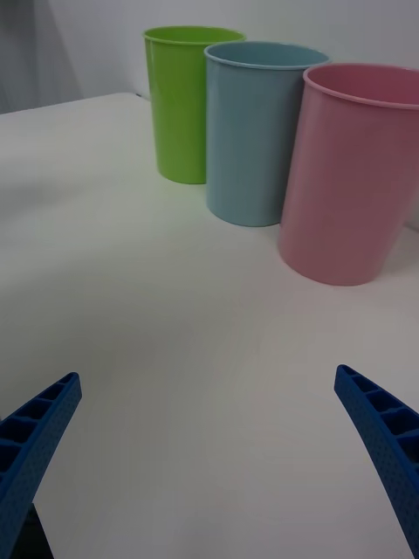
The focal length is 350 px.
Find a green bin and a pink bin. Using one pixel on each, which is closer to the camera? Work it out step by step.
Green bin: pixel (175, 65), depth ≈ 49.7 cm
Pink bin: pixel (353, 173), depth ≈ 34.4 cm
Depths: 34.4 < 49.7
Closer to the camera: pink bin
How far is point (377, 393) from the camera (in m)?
0.118
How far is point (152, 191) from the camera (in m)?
0.607
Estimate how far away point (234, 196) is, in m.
0.506
